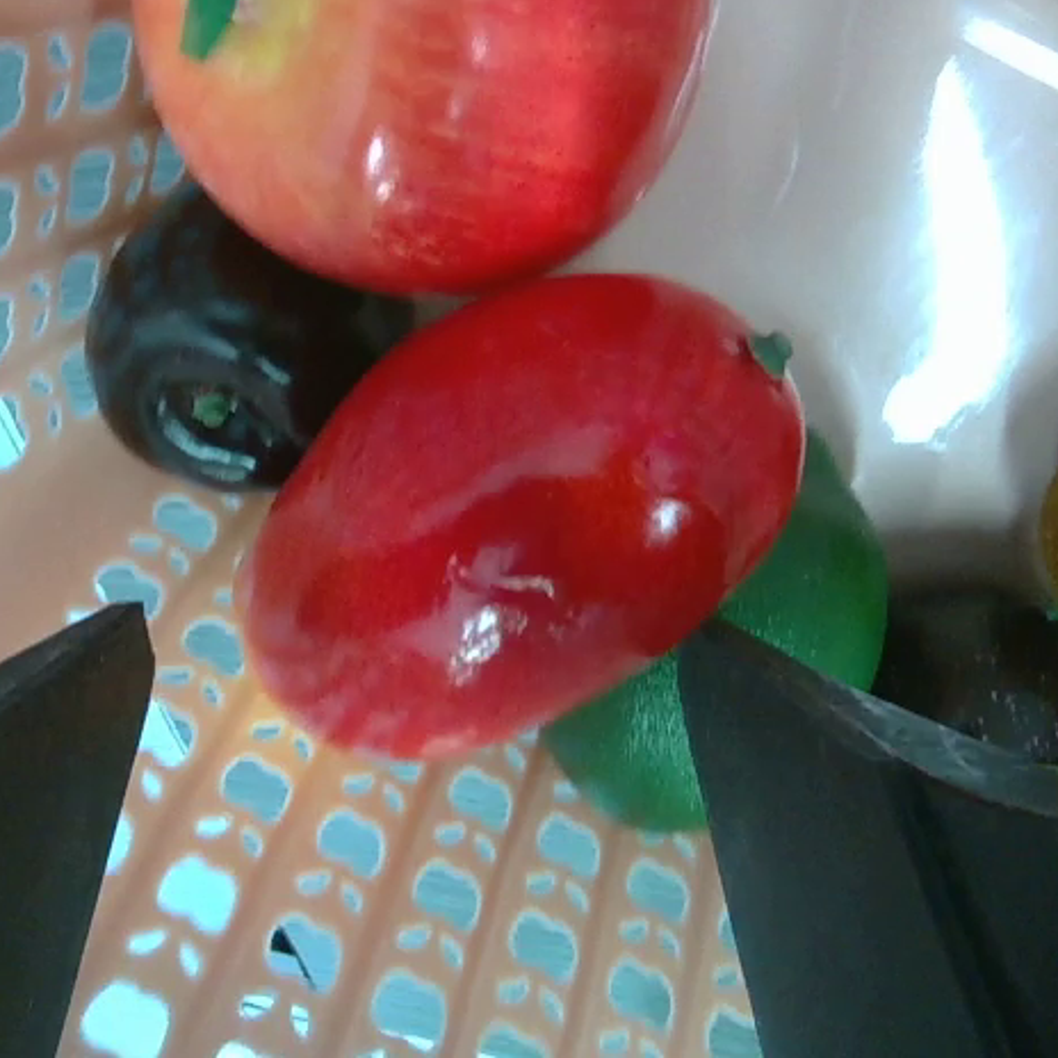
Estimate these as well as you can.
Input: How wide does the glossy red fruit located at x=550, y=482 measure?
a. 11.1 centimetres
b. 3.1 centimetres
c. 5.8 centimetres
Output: c
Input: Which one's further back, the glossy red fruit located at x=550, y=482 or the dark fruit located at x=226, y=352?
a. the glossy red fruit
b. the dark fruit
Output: b
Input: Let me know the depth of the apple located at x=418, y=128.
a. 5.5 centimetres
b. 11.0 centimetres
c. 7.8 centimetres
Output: b
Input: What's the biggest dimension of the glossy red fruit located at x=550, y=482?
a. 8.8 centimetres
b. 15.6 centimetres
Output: a
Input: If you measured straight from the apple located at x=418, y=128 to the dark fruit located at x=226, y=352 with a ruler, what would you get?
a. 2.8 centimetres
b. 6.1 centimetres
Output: b
